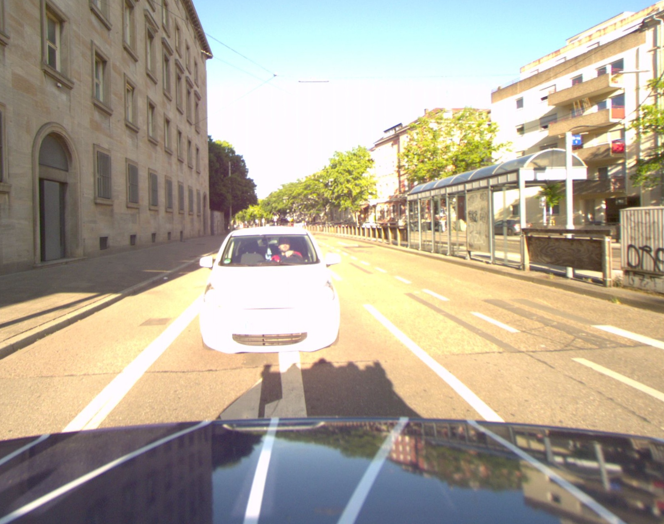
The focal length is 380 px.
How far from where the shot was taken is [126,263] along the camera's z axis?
13892mm

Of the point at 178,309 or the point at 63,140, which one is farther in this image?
the point at 63,140

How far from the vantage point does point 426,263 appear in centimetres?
1428

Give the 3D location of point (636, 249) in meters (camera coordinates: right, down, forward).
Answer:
(5.08, -0.28, 7.41)

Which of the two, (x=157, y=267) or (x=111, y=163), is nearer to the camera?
(x=157, y=267)

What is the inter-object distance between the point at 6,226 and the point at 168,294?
17.3 ft

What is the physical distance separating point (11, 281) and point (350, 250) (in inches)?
575

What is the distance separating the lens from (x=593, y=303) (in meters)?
7.65

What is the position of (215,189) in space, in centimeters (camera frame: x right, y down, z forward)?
(-1590, -982, 4888)

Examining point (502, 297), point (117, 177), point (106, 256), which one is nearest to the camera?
point (502, 297)

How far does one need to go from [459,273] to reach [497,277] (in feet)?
4.52

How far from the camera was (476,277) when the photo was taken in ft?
36.4

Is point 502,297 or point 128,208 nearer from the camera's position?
point 502,297

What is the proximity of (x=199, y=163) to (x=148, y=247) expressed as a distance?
16.9 m

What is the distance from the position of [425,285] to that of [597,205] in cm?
3312

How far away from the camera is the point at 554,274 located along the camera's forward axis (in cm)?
1076

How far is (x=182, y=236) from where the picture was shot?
1103 inches

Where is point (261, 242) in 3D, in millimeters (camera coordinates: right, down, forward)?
(-1080, -297, 5530)

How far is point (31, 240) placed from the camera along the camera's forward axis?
10239mm

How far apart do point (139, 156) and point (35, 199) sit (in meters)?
9.44

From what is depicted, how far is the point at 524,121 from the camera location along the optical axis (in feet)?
136

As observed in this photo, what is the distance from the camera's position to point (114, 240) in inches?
627

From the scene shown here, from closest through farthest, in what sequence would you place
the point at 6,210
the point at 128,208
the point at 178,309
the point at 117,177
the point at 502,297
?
the point at 178,309 < the point at 502,297 < the point at 6,210 < the point at 117,177 < the point at 128,208
